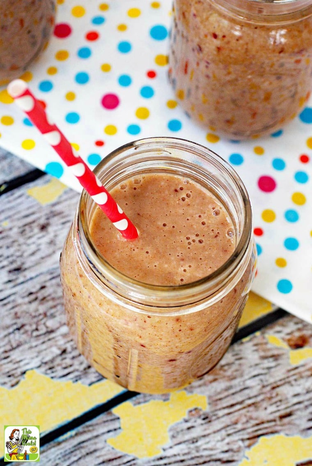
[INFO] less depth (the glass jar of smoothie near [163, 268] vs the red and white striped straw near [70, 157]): The red and white striped straw
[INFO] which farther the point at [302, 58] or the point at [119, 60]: The point at [119, 60]
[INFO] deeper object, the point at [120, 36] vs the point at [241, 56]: The point at [120, 36]
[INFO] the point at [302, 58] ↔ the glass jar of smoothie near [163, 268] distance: 13.6 centimetres
